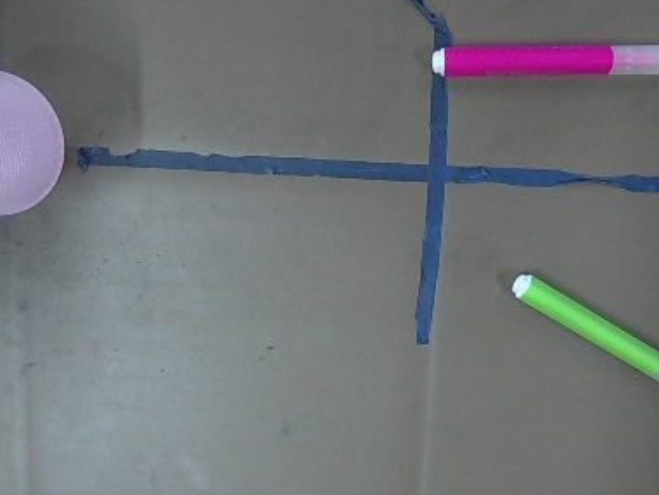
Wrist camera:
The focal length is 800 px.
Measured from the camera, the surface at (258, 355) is 49 centimetres away.
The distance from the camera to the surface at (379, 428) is 49 centimetres.
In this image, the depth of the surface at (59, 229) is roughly 49 centimetres.
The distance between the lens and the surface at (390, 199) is 47 centimetres.
